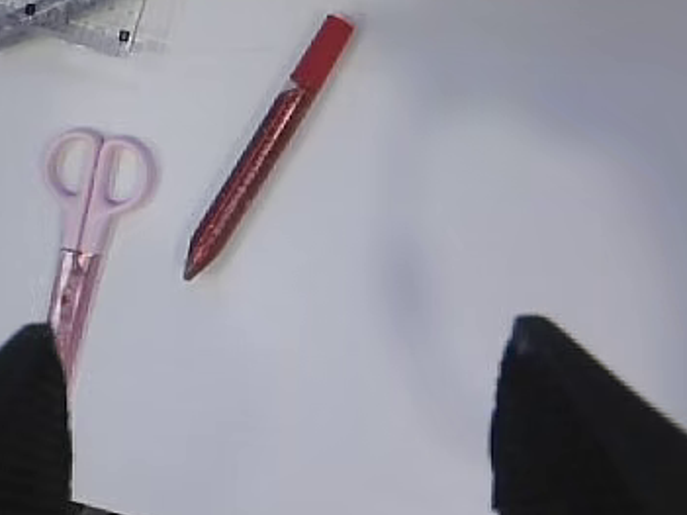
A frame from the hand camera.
Operator: please estimate depth for the pink scissors located at 89,212
Robot: Approximately 0.44 meters.
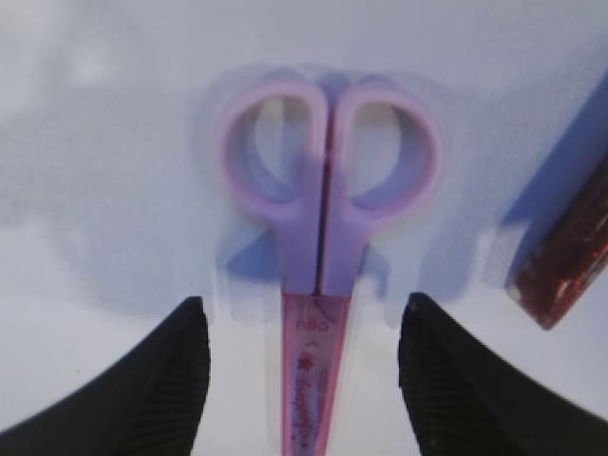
Operator: please estimate depth for the red glitter glue located at 565,261
Robot: Approximately 0.11 meters.
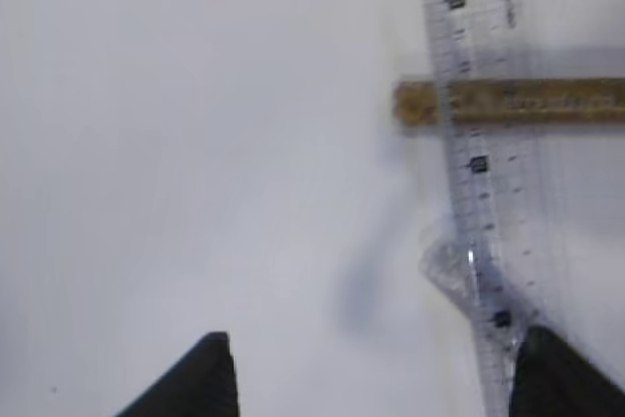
Operator: please estimate depth for the gold pen located at 576,102
Robot: Approximately 0.20 meters.
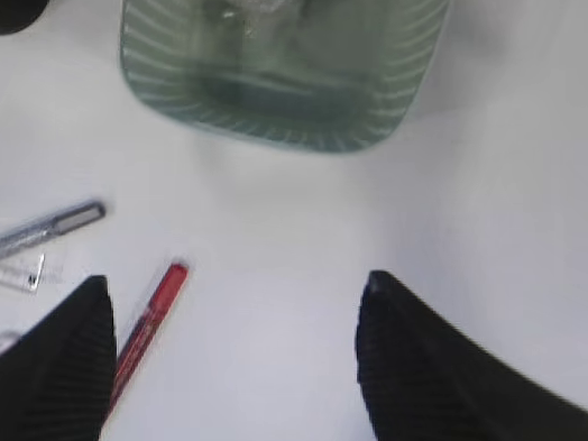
Operator: please estimate depth for the basket located at 292,116
Robot: Approximately 0.35 meters.
